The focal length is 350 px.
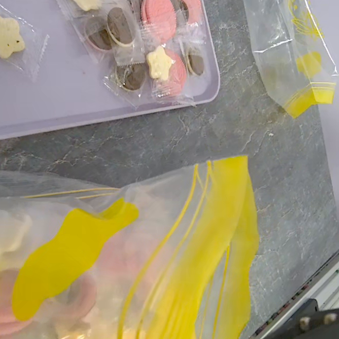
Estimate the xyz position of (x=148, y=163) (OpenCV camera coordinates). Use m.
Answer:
(-0.022, -0.004, 0.369)

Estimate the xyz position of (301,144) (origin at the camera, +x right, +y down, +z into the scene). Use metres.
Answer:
(0.226, -0.036, 0.605)

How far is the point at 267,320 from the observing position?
0.473 metres

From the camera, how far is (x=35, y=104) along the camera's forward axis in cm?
29.2

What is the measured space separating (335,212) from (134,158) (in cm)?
47.4

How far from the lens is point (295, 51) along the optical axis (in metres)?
0.491

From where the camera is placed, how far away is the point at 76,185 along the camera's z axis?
0.309 metres

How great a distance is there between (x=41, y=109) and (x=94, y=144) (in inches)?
2.19

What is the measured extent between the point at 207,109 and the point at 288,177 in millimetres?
201

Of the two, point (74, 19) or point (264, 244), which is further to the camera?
point (264, 244)

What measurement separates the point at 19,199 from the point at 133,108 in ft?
0.467

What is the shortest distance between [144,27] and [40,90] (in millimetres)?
123

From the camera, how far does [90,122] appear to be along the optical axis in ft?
1.047

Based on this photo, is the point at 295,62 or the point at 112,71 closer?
the point at 112,71

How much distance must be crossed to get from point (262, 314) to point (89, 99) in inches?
13.83

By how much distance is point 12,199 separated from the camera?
26.6cm

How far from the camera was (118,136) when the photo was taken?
34.8 centimetres

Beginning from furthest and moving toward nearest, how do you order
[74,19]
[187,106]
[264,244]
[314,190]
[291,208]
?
[314,190], [291,208], [264,244], [187,106], [74,19]

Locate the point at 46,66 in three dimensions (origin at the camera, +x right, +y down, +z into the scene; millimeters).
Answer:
(-103, -79, 301)

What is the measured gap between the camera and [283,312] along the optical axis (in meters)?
0.501

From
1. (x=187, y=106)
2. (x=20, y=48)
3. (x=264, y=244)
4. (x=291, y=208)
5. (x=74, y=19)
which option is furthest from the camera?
(x=291, y=208)

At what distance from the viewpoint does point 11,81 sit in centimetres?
28.1

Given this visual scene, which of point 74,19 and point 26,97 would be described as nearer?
point 26,97
